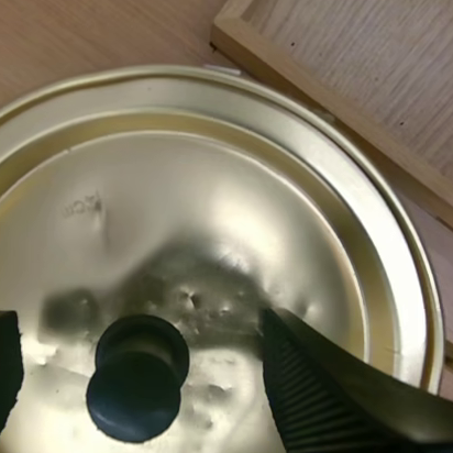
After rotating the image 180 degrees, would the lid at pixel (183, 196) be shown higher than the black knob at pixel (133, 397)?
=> no
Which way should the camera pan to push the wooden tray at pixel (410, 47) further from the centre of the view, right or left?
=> left
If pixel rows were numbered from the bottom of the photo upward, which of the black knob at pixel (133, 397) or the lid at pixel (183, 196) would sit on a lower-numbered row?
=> the black knob
